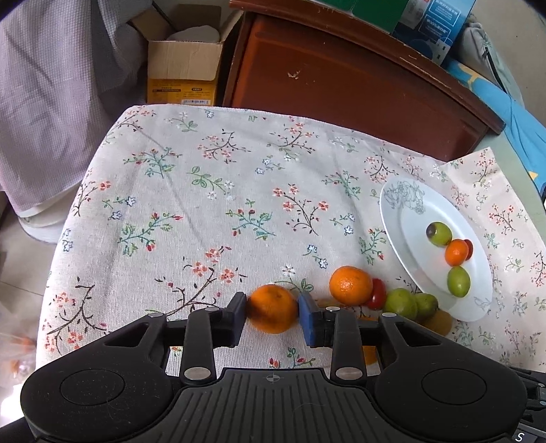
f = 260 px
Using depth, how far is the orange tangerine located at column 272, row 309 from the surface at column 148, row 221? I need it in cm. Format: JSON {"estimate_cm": 11.9}
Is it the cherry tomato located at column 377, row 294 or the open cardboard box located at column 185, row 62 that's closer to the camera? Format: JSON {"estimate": "cherry tomato"}
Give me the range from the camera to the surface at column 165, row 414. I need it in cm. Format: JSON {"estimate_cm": 4.2}
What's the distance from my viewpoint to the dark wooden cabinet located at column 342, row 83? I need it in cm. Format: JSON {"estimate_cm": 29.2}
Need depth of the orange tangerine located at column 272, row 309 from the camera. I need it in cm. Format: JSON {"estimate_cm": 13.9}
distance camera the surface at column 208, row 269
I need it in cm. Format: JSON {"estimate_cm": 17.7}
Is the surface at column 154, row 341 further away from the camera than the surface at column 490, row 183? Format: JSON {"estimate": false}
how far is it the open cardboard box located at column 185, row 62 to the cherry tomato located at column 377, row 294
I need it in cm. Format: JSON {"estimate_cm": 42.4}
